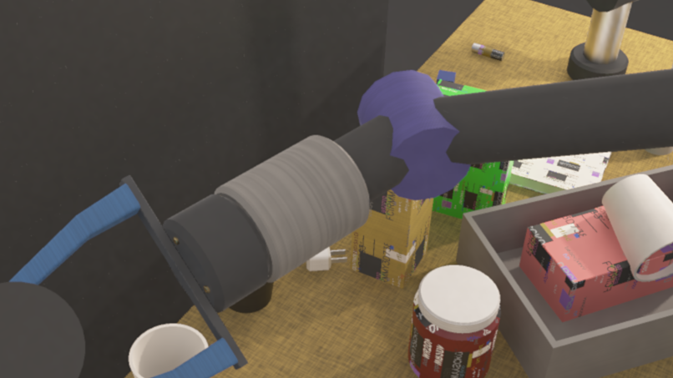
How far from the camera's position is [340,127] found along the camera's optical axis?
170.4cm

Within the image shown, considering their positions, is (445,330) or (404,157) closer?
(404,157)

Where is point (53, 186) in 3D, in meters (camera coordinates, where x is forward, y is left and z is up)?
(1.039, 0.325, 0.003)

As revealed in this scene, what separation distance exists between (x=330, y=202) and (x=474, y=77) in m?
0.835

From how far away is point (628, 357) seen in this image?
0.936m

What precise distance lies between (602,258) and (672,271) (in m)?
0.086

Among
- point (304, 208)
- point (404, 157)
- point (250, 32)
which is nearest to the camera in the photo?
point (304, 208)

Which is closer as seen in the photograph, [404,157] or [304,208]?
[304,208]

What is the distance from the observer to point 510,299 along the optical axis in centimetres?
94.4

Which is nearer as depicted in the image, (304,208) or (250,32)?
(304,208)

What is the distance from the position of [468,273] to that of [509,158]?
31.8 centimetres

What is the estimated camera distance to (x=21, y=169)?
3.225 ft

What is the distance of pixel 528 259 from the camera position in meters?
1.032

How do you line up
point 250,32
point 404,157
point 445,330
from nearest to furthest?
point 404,157 → point 445,330 → point 250,32

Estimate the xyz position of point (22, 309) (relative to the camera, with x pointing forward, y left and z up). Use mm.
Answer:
(398, 138, -53)

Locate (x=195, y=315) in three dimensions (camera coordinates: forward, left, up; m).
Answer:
(0.992, 0.154, -0.139)

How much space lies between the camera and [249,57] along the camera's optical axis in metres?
1.322

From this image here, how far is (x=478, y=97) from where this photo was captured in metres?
0.606

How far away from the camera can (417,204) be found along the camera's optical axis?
3.161ft

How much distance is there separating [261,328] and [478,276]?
24.3 centimetres

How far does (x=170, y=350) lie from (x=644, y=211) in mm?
510

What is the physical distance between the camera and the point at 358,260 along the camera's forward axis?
1.035m

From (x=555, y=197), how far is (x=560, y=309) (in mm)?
132
